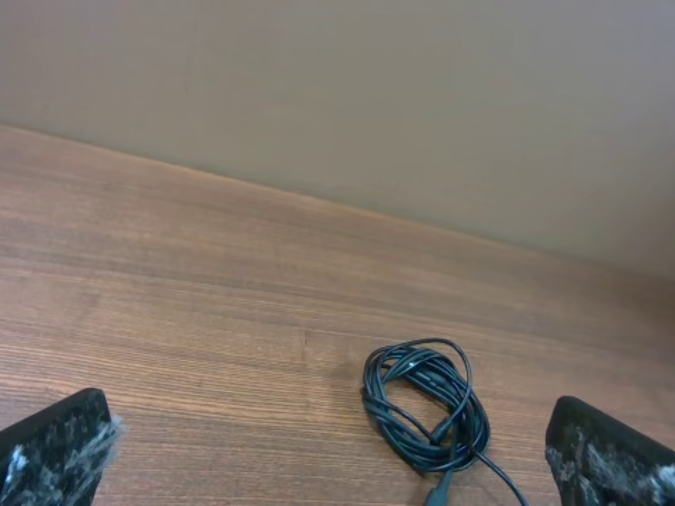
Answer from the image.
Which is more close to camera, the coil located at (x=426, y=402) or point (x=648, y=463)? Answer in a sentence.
Weighing the coil located at (x=426, y=402) against point (x=648, y=463) for camera distance, the nearer is point (x=648, y=463).
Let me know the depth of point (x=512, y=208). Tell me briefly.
The camera depth at point (x=512, y=208) is 0.683 m.
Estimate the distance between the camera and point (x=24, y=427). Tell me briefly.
The distance from the camera to point (x=24, y=427) is 0.072 m.
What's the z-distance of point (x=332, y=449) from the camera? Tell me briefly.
The z-distance from the camera to point (x=332, y=449) is 0.297 m.
